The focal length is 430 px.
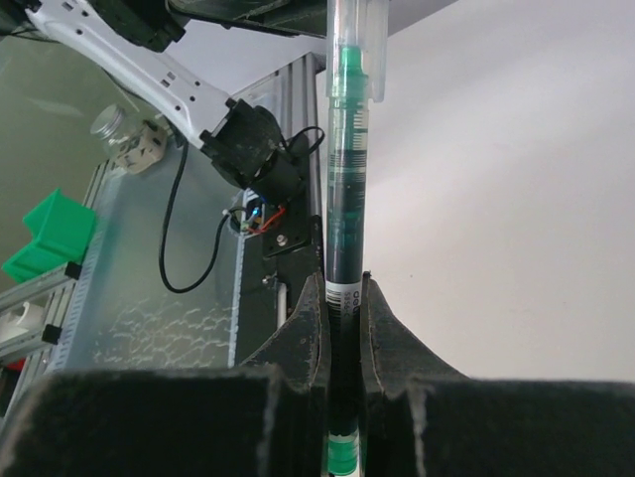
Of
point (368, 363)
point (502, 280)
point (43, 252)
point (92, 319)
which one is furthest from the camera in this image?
point (43, 252)

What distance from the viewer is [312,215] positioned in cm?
55.6

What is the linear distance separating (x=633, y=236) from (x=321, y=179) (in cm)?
36.8

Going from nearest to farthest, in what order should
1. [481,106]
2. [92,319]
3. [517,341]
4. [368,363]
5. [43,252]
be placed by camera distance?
[368,363] → [517,341] → [481,106] → [92,319] → [43,252]

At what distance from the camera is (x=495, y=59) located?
0.521 meters

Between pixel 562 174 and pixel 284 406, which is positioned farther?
pixel 562 174

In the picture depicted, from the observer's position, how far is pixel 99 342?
667 millimetres

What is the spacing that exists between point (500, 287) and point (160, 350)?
1.443 ft

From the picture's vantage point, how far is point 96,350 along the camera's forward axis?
662 mm

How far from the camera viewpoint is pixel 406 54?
623 millimetres

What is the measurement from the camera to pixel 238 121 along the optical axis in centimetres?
48.8

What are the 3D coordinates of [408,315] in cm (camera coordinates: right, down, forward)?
(9.0, 7.6, 41.6)

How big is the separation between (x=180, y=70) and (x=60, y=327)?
519mm

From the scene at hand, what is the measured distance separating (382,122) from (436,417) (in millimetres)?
577

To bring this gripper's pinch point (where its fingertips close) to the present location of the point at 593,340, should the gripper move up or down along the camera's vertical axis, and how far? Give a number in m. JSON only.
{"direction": "down", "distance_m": 0.063}

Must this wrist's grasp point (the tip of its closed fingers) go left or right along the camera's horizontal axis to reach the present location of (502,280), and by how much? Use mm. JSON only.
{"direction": "right", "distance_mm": 160}

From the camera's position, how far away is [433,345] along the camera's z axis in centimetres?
38.8

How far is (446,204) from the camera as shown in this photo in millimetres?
455

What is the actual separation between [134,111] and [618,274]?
0.828 m

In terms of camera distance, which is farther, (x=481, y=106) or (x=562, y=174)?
(x=481, y=106)

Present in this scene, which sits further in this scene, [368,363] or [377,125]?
[377,125]

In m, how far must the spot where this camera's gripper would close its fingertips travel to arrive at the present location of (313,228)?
0.393

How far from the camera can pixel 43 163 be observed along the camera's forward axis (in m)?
2.142

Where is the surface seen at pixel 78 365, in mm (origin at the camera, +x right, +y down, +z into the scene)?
(-356, 190, 667)

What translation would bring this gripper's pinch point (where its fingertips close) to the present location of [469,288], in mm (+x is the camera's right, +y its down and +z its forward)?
(134, 31, 246)

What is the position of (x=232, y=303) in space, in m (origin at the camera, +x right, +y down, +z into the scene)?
(-0.106, 0.082, 0.553)

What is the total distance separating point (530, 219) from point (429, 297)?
4.84 inches
